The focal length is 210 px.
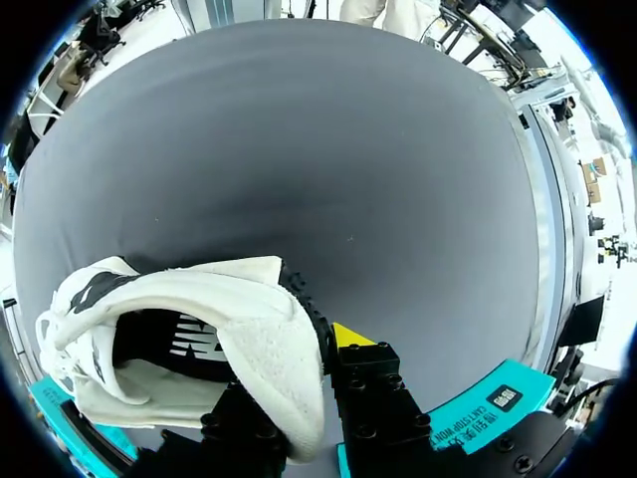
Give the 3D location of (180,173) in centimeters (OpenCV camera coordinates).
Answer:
(-13.6, -7.0, 17.0)

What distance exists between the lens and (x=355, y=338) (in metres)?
0.096

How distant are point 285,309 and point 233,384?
1.48 inches

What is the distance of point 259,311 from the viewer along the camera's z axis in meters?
0.071

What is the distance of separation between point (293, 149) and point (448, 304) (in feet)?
0.802

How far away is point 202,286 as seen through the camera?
0.241 ft

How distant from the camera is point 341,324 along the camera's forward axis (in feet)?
0.621

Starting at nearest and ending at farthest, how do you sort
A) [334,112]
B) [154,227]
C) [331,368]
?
[331,368]
[154,227]
[334,112]

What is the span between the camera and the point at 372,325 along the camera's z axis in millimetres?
194

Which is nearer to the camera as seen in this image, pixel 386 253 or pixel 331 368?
pixel 331 368

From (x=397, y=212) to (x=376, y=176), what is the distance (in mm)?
42

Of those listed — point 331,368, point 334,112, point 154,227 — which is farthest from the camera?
point 334,112

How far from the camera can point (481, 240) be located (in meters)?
0.223

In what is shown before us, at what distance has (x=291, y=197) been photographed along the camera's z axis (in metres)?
0.186

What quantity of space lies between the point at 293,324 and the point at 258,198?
13.7cm

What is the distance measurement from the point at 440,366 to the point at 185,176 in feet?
1.224

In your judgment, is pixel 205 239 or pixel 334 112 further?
pixel 334 112

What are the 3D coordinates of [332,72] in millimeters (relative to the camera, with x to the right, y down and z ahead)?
(20, -216, 199)

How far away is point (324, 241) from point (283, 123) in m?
0.127

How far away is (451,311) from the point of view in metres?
0.210

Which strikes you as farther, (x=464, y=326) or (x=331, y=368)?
(x=464, y=326)

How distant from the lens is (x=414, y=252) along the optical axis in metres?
0.204

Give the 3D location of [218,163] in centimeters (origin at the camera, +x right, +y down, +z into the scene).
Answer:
(-9.5, -7.7, 17.7)
